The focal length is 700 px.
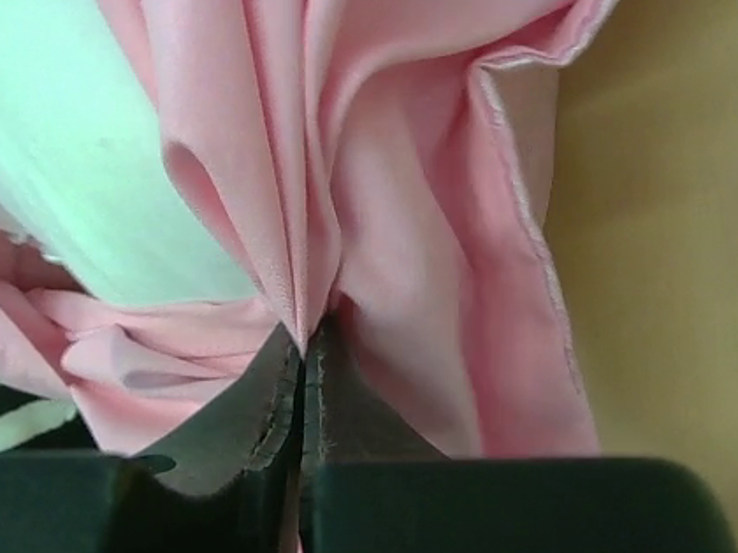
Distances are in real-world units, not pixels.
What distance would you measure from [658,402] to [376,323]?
122 millimetres

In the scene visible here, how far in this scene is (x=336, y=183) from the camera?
12.9 cm

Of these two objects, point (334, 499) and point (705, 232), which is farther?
point (705, 232)

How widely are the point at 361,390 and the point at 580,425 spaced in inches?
3.22

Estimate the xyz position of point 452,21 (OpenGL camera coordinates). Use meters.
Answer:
(0.016, 0.049, -0.132)

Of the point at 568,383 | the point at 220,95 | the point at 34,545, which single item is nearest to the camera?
the point at 34,545

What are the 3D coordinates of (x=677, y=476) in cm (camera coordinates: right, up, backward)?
(1.5, -1.0, -3.4)

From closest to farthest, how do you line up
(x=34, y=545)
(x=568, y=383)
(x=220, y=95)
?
(x=34, y=545)
(x=220, y=95)
(x=568, y=383)

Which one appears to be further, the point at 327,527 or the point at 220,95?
the point at 220,95

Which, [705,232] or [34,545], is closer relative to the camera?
[34,545]

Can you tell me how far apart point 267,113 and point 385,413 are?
0.191ft

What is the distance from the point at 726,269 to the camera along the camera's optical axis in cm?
20.1

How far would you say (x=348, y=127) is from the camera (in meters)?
0.13

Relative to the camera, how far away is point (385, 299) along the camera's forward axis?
134 millimetres

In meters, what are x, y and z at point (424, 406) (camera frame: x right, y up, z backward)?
(0.011, -0.027, -0.147)

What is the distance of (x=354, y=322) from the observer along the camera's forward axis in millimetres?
137

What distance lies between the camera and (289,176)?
12.1 centimetres

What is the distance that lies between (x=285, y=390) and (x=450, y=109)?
75mm

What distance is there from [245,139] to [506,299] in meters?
0.07

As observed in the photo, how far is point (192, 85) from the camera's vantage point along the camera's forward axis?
118 mm

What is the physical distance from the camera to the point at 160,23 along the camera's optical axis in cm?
11.8

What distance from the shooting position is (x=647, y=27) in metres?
0.19

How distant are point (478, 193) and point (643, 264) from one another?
0.285ft
